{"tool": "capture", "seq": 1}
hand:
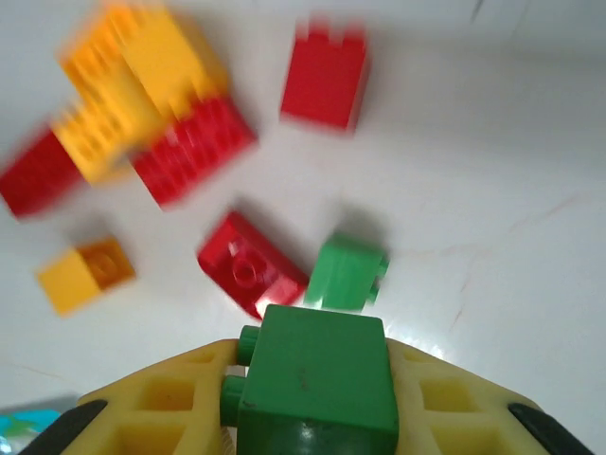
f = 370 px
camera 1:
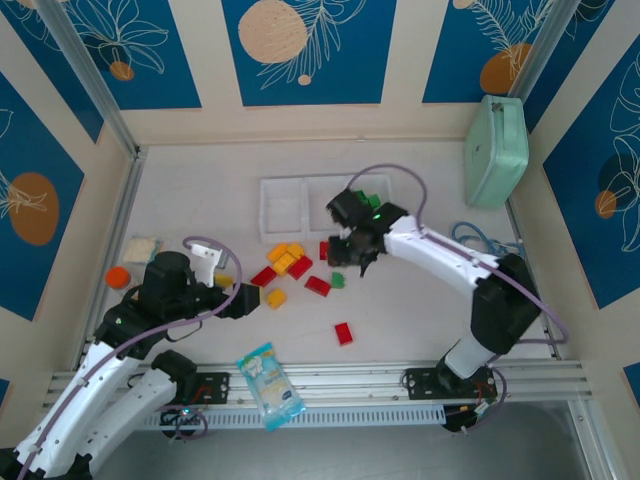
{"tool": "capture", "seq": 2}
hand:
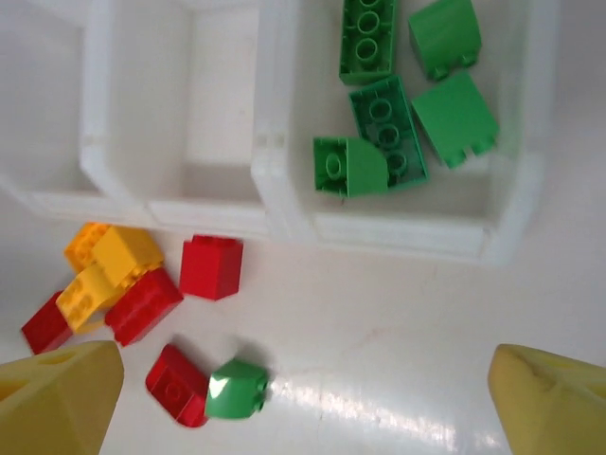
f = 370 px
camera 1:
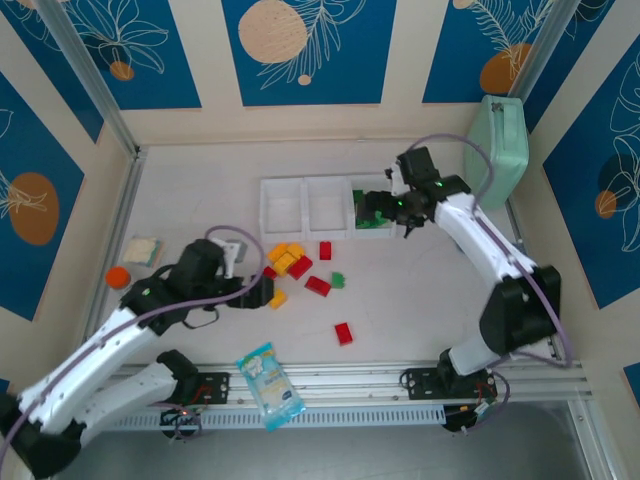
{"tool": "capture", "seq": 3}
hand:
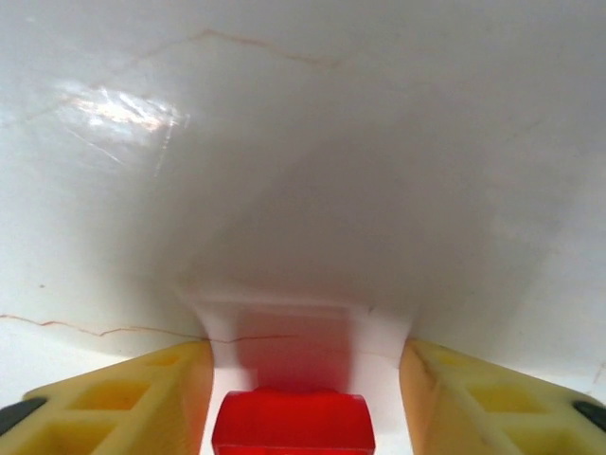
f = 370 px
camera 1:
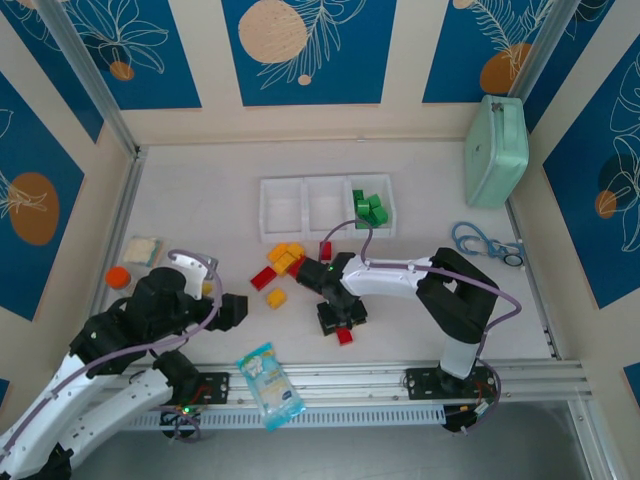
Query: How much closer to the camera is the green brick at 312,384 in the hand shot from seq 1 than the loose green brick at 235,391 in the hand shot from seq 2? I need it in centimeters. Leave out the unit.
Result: 19.2
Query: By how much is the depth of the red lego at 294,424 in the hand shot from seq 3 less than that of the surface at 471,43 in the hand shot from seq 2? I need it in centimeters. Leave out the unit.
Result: 12.9
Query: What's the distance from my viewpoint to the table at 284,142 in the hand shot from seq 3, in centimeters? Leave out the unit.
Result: 6.2
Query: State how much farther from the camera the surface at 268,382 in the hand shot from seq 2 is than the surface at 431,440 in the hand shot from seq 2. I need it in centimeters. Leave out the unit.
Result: 3.9
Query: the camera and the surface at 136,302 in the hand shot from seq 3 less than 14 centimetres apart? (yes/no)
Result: Yes.
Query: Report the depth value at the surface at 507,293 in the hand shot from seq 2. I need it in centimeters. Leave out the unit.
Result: 22.2
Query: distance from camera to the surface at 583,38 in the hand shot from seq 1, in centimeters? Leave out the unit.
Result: 16.0
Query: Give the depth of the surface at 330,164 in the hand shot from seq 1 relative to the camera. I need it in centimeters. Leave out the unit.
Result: 19.7
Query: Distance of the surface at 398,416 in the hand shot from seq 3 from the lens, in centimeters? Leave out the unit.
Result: 11.1
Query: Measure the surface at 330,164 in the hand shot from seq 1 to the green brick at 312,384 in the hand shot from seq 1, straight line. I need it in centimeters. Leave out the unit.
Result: 14.3
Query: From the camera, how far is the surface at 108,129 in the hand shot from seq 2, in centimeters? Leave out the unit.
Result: 22.4
